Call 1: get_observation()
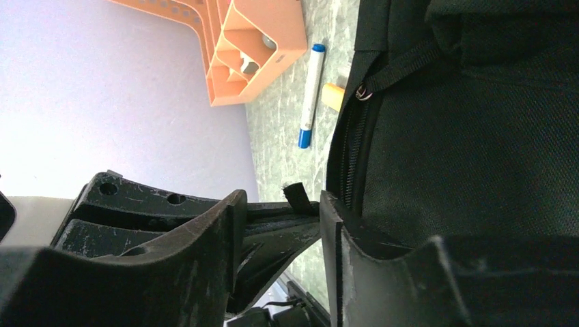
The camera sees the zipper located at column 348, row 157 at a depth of 17.7 cm.
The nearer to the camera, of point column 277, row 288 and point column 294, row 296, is point column 294, row 296.
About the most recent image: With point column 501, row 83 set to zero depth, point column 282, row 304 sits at 39.3 cm.
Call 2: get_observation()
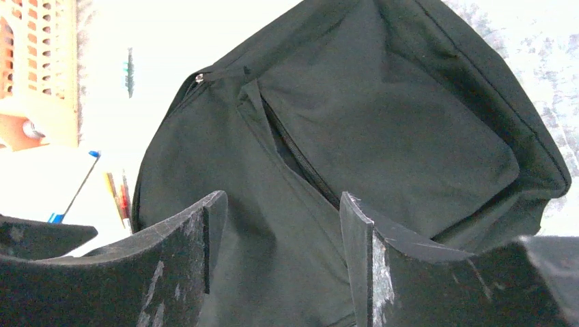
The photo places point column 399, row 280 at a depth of 6.6 cm.
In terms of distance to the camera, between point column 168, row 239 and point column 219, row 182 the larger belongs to point column 219, row 182.
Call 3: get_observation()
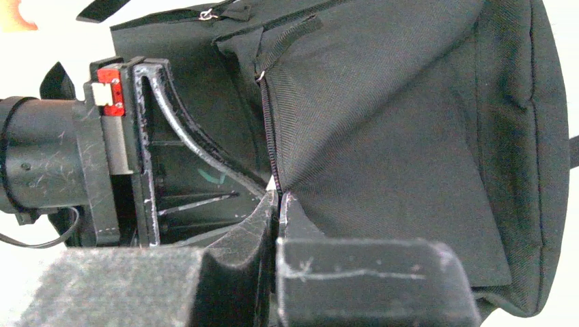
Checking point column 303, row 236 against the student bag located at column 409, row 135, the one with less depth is point column 303, row 236.
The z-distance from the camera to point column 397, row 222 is 22.4 cm.
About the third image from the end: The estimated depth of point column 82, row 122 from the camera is 62.4 cm.
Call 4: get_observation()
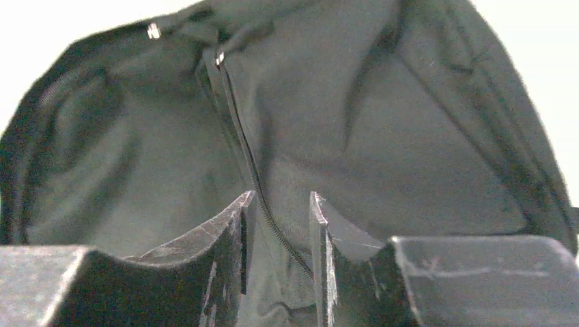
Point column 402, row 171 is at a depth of 21.2 cm.
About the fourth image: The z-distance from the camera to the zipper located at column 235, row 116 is 20.6 cm.
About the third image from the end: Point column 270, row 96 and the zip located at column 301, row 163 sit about 7.6 cm from each other.
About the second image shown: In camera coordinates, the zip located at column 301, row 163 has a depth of 30.4 cm.
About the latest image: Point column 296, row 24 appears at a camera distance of 21.7 cm.
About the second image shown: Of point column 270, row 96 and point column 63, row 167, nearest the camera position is point column 270, row 96.
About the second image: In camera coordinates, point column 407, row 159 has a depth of 27.9 cm.
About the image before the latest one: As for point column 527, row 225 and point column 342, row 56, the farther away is point column 527, row 225.
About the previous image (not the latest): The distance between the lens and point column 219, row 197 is 18.1 cm.
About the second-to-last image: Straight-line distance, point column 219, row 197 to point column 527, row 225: 23.1 cm.
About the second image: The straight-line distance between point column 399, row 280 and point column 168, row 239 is 6.3 cm.
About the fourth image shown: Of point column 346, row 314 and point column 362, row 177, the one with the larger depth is point column 362, row 177.
